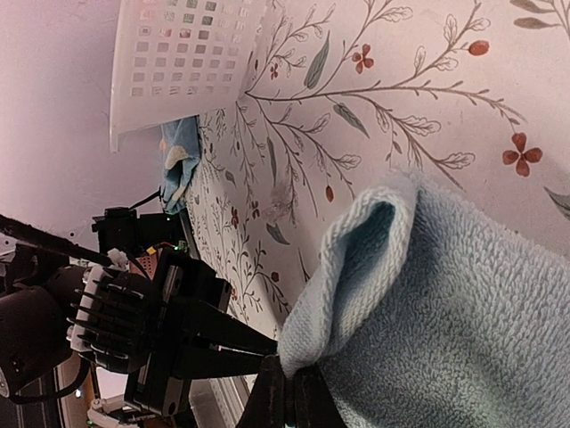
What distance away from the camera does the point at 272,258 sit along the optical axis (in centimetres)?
21.3

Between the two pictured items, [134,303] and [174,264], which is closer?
[134,303]

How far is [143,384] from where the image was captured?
135mm

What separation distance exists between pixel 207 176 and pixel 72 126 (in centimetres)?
39.0

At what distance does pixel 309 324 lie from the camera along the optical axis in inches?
3.26

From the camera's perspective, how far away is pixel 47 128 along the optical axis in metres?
0.46

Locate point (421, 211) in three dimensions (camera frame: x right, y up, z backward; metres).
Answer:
(0.039, 0.000, -0.081)

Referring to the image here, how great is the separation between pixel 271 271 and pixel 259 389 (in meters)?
0.14

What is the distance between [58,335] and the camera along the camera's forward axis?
0.461 feet

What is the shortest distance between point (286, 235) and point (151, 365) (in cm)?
11.4

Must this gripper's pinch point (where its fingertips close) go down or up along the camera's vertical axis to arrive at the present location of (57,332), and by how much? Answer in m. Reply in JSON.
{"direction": "down", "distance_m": 0.022}

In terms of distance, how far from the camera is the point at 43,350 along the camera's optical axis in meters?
0.13

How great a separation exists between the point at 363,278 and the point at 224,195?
0.23 metres

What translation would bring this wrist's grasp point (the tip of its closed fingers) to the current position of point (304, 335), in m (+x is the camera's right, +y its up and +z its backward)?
(0.004, 0.017, 0.011)

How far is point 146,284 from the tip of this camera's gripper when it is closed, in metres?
0.06

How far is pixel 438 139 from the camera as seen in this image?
97mm

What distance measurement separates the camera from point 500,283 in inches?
2.69

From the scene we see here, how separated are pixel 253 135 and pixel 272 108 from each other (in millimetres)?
34

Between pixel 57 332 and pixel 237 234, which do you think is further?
pixel 237 234

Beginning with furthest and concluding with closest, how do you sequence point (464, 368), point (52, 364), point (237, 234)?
point (237, 234) → point (52, 364) → point (464, 368)

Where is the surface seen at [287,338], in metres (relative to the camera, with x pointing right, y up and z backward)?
(0.000, -0.037, -0.084)

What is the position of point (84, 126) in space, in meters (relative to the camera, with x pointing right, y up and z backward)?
(-0.407, 0.171, -0.502)

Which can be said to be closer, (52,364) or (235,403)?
(52,364)

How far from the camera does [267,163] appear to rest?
210 millimetres

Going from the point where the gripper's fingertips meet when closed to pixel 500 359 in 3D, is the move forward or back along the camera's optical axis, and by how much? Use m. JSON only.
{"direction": "back", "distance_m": 0.027}

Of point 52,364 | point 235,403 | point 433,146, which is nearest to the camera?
point 433,146

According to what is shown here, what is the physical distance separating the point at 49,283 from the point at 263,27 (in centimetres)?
24.7
